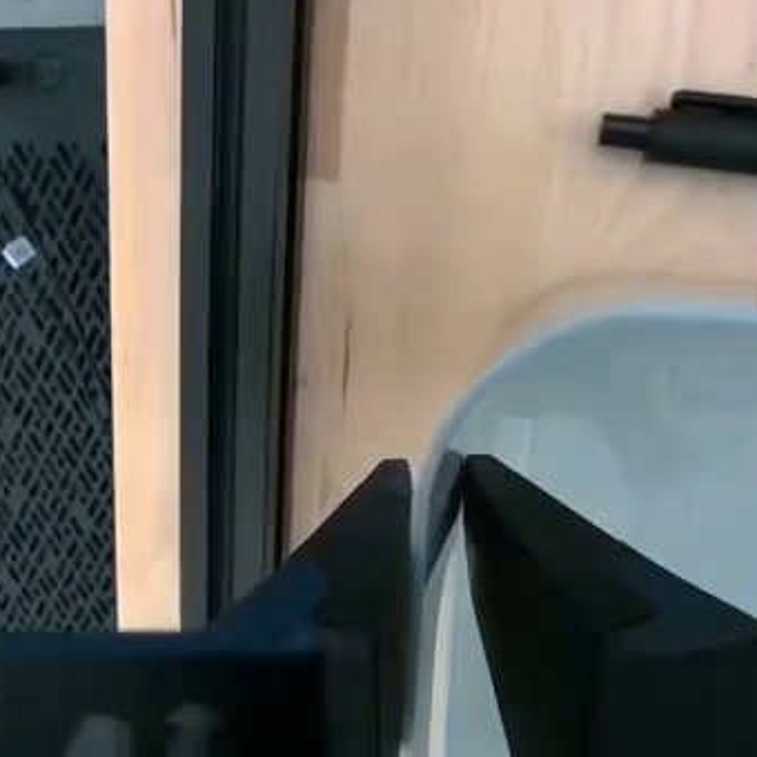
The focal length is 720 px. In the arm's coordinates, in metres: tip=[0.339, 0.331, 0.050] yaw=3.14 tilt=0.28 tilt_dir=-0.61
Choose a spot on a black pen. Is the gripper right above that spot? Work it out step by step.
Black pen: at (720, 132)
Where the gripper would land: (467, 413)
Gap right in the picture ≈ 0.045 m
Gap up in the picture ≈ 0.056 m
Picture right, in the arm's axes = (cos(yaw), sin(yaw)) = (cos(3.14), sin(3.14)) = (-1.000, 0.002)
Picture up, in the arm's axes = (-sin(yaw), cos(yaw)) = (-0.002, -1.000)
Move = gap right * picture right + gap up * picture up = 0.045 * (-1.000, 0.002) + 0.056 * (-0.002, -1.000) = (-0.045, -0.056) m
Target = tip + move = (0.339, 0.331) + (-0.045, -0.056) = (0.294, 0.275) m
Distance to move = sqrt((-0.045)^2 + (-0.056)^2) = 0.072 m
Lined up (within 0.02 m)? 0.072 >= 0.02, so no
